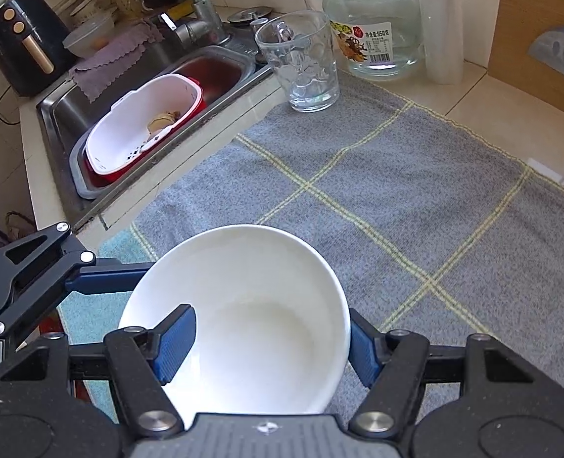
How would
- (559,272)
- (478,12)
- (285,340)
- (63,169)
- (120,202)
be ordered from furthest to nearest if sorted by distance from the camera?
(63,169)
(120,202)
(478,12)
(559,272)
(285,340)

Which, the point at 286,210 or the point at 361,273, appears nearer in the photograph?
the point at 361,273

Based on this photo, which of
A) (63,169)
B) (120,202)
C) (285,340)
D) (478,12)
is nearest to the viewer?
(285,340)

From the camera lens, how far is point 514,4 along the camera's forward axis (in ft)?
0.734

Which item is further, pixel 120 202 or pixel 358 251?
pixel 120 202

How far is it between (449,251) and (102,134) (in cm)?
56.3

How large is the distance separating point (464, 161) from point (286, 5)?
1.525ft

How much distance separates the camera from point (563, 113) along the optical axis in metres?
0.296

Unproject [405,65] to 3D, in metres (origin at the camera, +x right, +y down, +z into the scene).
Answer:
(0.146, -0.191, 0.386)

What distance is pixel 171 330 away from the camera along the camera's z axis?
0.107 meters

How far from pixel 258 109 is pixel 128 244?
22.0 centimetres

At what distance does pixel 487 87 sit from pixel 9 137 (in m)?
1.864

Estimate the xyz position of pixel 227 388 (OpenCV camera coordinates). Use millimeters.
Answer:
(-23, 68, 147)

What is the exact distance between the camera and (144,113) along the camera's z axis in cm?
59.7

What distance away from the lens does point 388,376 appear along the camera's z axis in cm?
7.2

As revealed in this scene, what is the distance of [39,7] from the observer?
748 millimetres

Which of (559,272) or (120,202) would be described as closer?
(559,272)

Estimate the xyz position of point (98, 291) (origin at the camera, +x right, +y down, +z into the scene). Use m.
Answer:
(-0.096, 0.033, 0.175)

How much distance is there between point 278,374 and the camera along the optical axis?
0.143 m

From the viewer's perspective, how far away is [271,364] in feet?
0.481

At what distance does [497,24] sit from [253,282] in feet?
0.985

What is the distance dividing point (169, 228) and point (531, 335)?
13.06 inches

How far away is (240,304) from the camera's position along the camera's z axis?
0.163 meters
